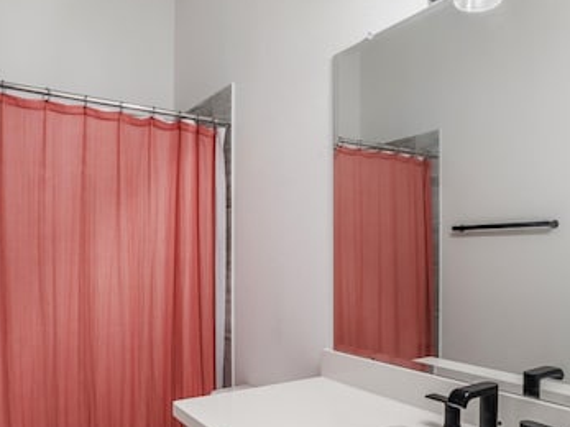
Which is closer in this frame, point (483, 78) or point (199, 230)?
point (483, 78)

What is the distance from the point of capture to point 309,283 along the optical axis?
166 centimetres

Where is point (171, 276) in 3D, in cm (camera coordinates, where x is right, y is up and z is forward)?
(-48, -28, 203)

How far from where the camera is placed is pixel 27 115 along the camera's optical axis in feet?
5.97

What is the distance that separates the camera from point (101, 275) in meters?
1.88

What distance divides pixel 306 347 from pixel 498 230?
831 millimetres

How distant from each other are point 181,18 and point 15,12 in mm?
797

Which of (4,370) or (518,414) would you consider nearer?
(518,414)

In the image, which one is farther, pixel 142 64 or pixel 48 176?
pixel 142 64

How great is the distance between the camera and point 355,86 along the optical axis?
59.5 inches

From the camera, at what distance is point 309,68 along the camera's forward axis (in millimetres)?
1688

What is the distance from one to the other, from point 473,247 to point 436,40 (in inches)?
21.9

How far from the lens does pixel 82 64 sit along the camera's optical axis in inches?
101

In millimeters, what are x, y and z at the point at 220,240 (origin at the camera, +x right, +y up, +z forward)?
(-290, -132, 2196)

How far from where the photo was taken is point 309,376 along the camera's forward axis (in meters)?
1.63

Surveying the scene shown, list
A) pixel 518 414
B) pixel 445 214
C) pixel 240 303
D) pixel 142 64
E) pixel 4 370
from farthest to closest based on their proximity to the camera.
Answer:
1. pixel 142 64
2. pixel 240 303
3. pixel 4 370
4. pixel 445 214
5. pixel 518 414

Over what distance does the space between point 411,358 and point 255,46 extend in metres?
1.40

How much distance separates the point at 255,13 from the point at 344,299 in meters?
1.25

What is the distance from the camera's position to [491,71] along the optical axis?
3.71 ft

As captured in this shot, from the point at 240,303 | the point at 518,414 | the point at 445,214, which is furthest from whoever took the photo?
the point at 240,303

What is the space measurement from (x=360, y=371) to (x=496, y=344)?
0.46 meters

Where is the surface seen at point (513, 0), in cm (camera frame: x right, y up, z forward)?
(52, 48, 109)

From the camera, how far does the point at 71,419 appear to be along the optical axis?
5.90 ft
